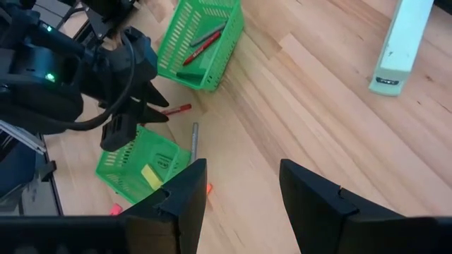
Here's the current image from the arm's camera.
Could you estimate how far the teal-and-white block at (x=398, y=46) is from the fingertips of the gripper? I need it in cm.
23.8 cm
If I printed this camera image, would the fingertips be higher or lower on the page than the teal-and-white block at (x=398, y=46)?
Lower
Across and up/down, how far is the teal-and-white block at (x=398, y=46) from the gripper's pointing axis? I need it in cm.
Right 17.2 cm, up 5.3 cm
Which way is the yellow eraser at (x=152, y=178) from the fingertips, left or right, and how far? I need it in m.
Left 0.134 m
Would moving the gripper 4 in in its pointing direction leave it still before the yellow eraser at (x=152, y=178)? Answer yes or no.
Yes
